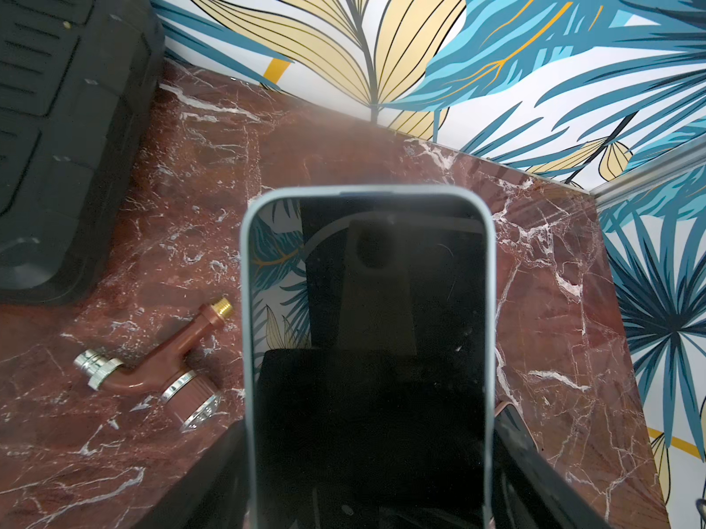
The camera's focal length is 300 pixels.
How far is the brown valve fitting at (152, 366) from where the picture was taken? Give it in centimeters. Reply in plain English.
Looks like 25.4 cm.
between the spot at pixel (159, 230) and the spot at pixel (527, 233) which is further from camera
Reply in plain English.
That's the spot at pixel (527, 233).
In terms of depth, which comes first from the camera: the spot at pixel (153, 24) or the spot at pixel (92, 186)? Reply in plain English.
It looks like the spot at pixel (92, 186) is nearer.
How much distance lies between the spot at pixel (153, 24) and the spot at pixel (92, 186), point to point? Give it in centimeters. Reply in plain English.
Just about 17.3 cm.
